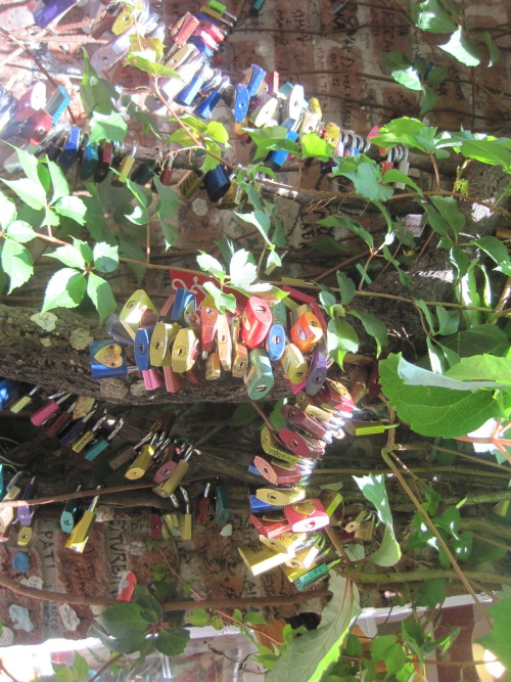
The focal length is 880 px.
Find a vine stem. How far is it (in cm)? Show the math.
Position in the image: (436, 534)
Edges: (383, 448), (490, 626)
Size in pixels = √((490 - 383)² + (626 - 448)²) = 208 px
True size ≈ 20.3 cm
Distance from the camera = focal length · true size / size in pixels = 880 · 20.3 / 208 = 85.9 cm
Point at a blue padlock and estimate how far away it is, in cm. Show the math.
Position in the image: (143, 347)
Edges: (142, 370), (144, 327)
Size in pixels = √((144 - 142)² + (370 - 327)²) = 43 px
True size ≈ 3.7 cm
Distance from the camera = focal length · true size / size in pixels = 880 · 3.7 / 43 = 75.7 cm
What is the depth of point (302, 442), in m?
0.810
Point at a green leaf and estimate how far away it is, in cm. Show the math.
Position in the image: (434, 404)
Edges: (380, 382), (484, 421)
Size in pixels = √((484 - 380)² + (421 - 382)²) = 111 px
True size ≈ 8.4 cm
Distance from the camera = focal length · true size / size in pixels = 880 · 8.4 / 111 = 66.6 cm
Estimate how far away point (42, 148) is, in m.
0.911
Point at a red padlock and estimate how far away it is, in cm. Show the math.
Position in the image: (256, 322)
Edges: (251, 348), (259, 298)
Size in pixels = √((259 - 251)² + (348 - 298)²) = 51 px
True size ≈ 4.3 cm
Distance from the camera = focal length · true size / size in pixels = 880 · 4.3 / 51 = 74.2 cm
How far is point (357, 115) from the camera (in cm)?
114.6
